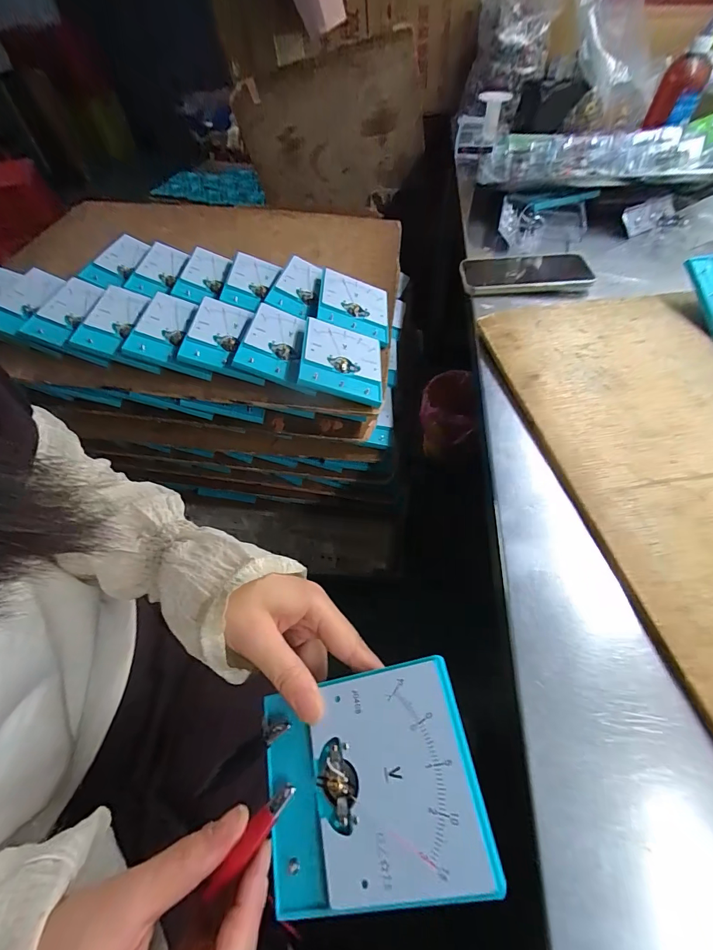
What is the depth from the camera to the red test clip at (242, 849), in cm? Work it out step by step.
Edges: (289, 784), (206, 901)
Actual size across the line of sight ≈ 7.5 cm
Apparent size = √((289 − 206)² + (901 − 784)²) = 143 px
Focal length ≈ 390 px
Depth = focal length × actual size / apparent size = 390 × 7.5 / 143 = 20.5 cm
